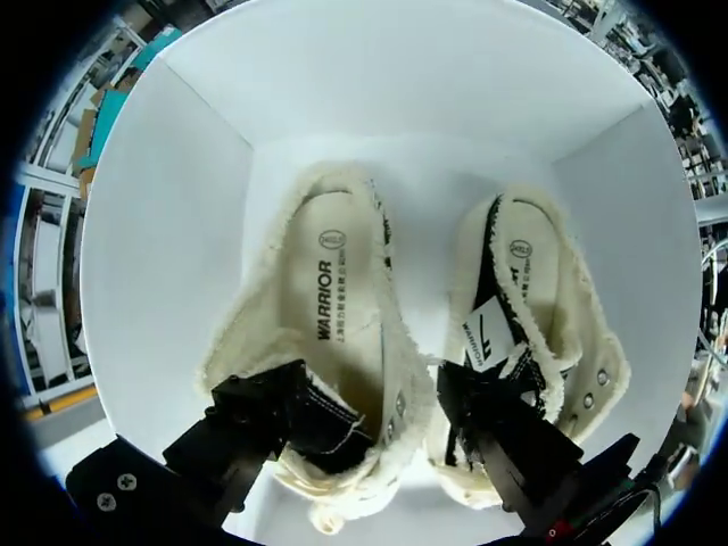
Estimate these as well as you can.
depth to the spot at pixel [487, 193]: 6.7 inches
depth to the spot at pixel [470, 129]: 6.0 inches
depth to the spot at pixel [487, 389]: 2.9 inches
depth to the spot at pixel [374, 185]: 6.6 inches
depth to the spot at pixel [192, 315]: 5.0 inches
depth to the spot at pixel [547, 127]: 4.8 inches
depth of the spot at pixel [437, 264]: 6.8 inches
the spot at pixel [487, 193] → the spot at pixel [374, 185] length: 3.6 inches
